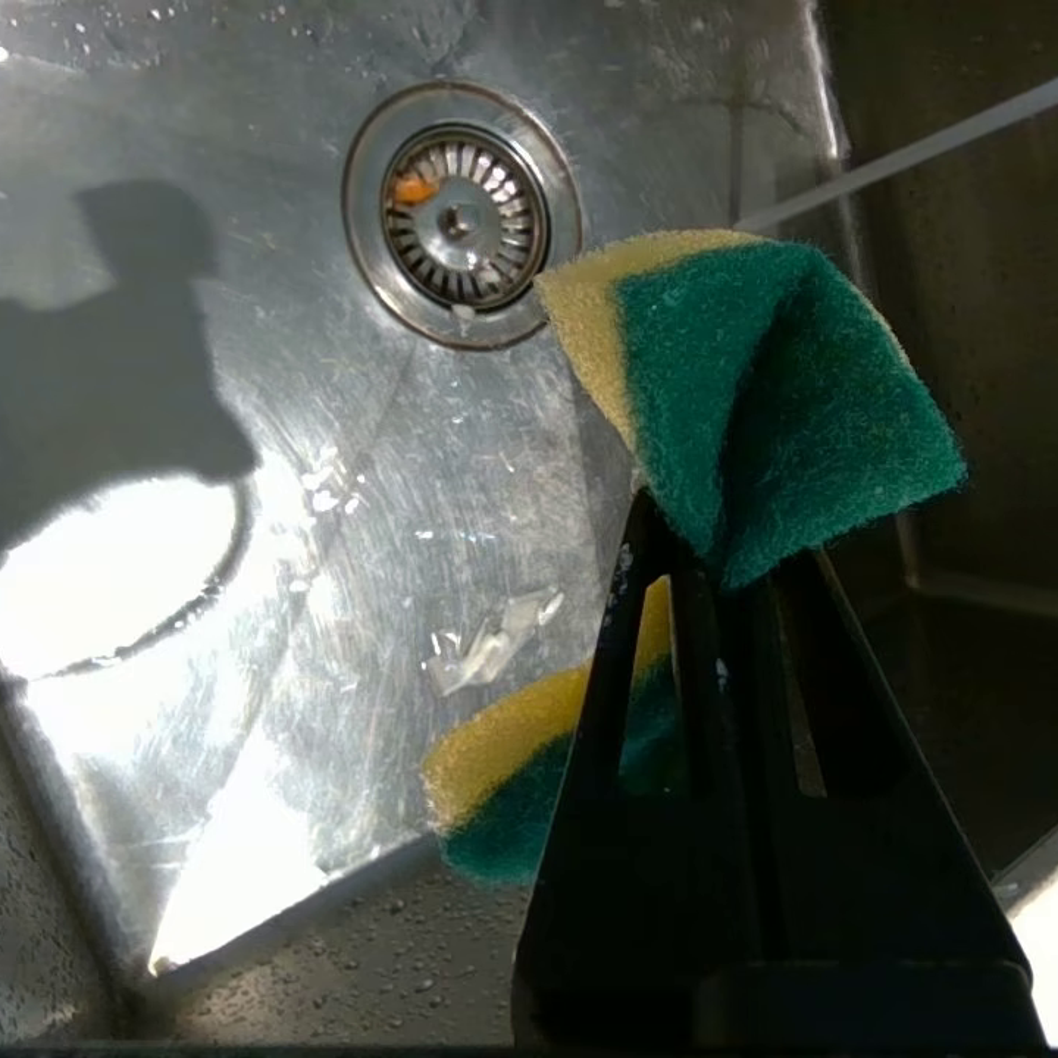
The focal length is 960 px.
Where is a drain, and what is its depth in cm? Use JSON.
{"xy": [460, 188], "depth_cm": 44.2}
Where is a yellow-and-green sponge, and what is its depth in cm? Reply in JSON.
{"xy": [754, 387], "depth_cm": 11.4}
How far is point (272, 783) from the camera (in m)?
0.40
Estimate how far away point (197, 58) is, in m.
0.37
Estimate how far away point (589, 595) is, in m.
0.49
